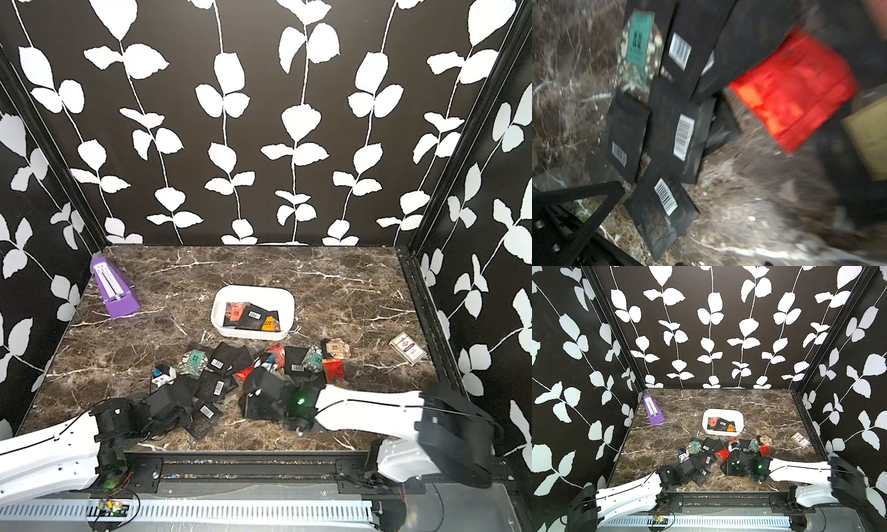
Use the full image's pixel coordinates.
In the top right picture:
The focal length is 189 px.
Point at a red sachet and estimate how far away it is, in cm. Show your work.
Position in the image: (795, 87)
Edge pixels: (770, 56), (826, 119)
Span in the image = √((826 − 770)² + (119 − 56)²) = 84 px
Real span ≈ 5.1 cm
Depth = focal length × real span / span in the image = 189 × 5.1 / 84 = 11.5 cm
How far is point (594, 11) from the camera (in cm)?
25.4
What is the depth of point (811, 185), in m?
0.13
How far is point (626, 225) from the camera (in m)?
0.25
